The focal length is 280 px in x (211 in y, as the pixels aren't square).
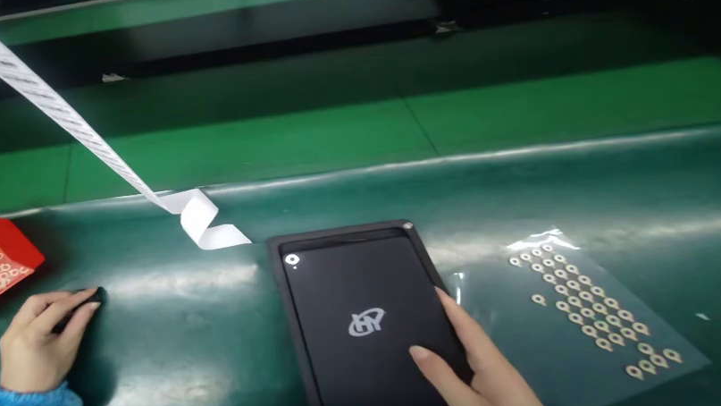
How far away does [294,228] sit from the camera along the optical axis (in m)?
0.33

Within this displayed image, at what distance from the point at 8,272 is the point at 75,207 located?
0.416ft

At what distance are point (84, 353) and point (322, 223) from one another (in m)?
0.32

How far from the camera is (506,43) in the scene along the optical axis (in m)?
0.54

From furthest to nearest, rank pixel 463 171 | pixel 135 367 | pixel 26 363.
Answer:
1. pixel 463 171
2. pixel 135 367
3. pixel 26 363

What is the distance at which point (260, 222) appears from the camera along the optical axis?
1.057 feet

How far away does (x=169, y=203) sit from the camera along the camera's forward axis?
0.26m

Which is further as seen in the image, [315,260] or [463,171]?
[463,171]

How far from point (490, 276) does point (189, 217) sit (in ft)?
1.06

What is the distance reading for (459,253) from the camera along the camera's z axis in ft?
1.23

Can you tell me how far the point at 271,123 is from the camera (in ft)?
1.29

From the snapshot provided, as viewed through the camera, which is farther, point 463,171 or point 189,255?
point 463,171

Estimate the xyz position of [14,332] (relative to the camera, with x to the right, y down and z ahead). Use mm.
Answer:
(-300, 163, 164)

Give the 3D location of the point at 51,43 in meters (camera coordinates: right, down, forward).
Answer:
(-0.610, -0.452, 0.383)

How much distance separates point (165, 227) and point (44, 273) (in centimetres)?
16.6

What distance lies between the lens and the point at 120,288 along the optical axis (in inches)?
9.81

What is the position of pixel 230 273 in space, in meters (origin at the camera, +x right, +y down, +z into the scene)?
(-0.138, 0.107, 0.293)

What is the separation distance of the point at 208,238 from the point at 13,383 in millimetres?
240

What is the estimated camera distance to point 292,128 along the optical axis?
39.7 centimetres

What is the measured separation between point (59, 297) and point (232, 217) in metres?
0.22

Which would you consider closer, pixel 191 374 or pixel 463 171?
pixel 191 374

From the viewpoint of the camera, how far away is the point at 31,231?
23.5cm

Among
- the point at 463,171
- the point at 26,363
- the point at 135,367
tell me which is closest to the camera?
the point at 26,363
